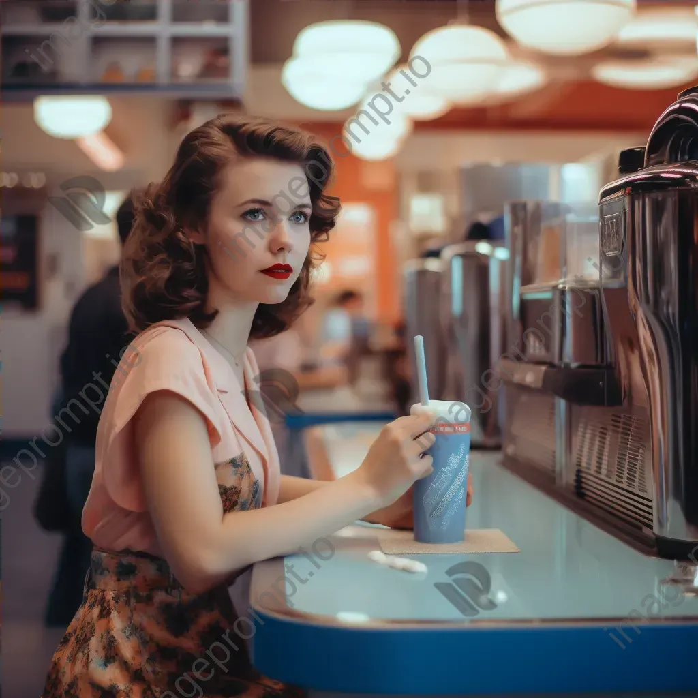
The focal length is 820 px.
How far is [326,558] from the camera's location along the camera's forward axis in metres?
1.11

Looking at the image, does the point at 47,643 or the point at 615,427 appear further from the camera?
the point at 47,643

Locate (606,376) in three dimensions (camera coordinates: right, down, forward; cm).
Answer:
(42, 4, 133)

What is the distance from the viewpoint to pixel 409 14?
742cm

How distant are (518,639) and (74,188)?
11.0 feet

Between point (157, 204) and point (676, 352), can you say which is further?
point (157, 204)

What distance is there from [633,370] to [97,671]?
868 mm

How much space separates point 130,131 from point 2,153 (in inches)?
46.6

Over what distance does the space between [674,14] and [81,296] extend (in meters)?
3.90

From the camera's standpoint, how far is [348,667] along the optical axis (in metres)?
0.83

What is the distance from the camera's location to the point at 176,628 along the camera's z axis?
114 cm

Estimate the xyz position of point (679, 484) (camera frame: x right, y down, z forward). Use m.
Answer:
(0.43, 0.18, 1.07)

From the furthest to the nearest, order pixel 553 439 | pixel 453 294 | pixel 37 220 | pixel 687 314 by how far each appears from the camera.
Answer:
pixel 37 220
pixel 453 294
pixel 553 439
pixel 687 314

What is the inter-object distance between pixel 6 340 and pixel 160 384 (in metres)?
7.13

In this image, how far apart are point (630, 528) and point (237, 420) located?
2.00ft

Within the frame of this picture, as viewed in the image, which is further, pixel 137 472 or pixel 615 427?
pixel 615 427

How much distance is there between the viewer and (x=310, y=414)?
10.8 ft

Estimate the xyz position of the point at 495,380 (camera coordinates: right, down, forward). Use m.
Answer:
(0.41, 0.09, 2.31)

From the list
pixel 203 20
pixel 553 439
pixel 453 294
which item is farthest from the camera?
pixel 203 20

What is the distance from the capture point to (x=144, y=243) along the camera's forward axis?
4.16ft

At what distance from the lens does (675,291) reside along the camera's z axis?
3.43 ft

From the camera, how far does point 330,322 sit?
322 inches

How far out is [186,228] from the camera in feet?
4.09
